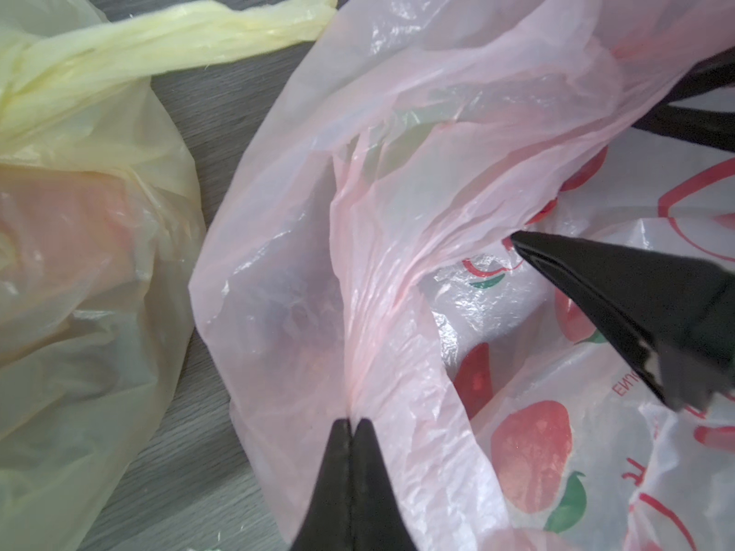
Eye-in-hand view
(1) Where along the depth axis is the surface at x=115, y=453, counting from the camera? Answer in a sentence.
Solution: From the viewpoint of this photo, the surface at x=115, y=453 is 125 millimeters away.
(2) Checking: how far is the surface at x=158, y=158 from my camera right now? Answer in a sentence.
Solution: The image puts the surface at x=158, y=158 at a depth of 141 millimeters.
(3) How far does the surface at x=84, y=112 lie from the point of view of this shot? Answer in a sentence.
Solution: The range from the camera to the surface at x=84, y=112 is 107 millimeters.
